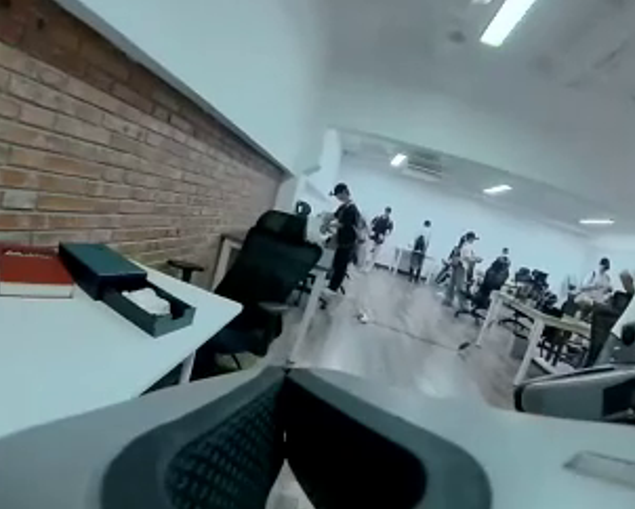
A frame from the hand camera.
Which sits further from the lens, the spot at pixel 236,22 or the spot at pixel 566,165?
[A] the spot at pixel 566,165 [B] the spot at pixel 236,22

A

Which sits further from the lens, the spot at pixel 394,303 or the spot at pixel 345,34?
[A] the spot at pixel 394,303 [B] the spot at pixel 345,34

A

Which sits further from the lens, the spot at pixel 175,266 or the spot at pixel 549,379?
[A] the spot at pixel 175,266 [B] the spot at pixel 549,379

A

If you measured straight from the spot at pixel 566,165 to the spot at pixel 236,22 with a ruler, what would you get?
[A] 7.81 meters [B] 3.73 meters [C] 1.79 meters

B

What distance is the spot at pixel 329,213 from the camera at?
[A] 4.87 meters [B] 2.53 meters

A

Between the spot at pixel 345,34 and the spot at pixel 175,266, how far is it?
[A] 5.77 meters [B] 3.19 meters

B

